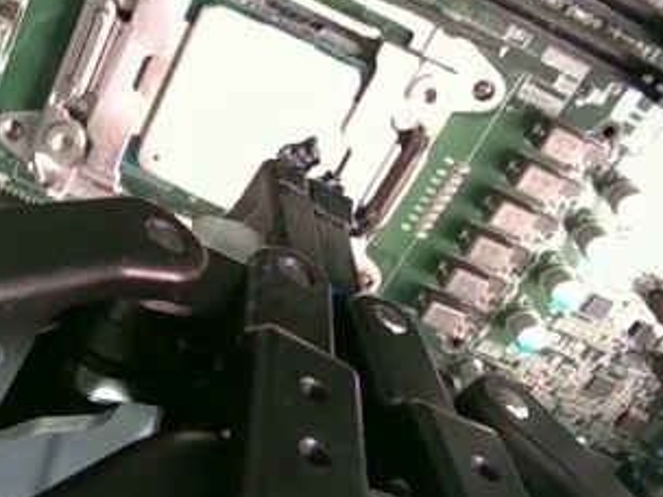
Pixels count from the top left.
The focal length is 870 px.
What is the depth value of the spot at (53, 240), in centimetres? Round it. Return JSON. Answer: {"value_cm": 10}
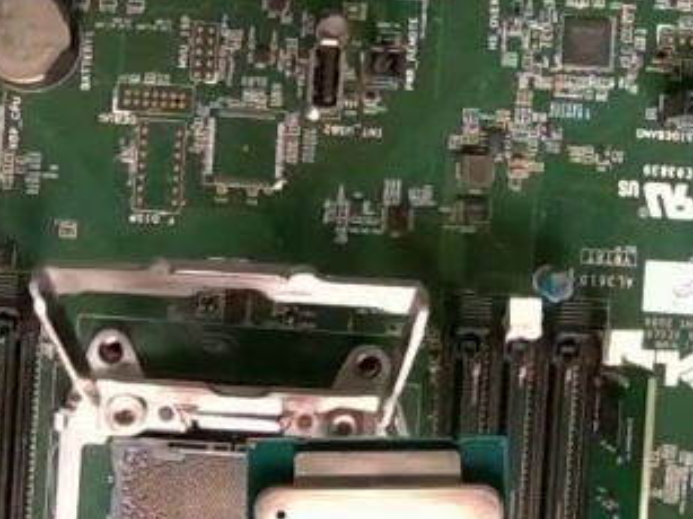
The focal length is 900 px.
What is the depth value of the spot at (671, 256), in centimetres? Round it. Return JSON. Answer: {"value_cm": 20}
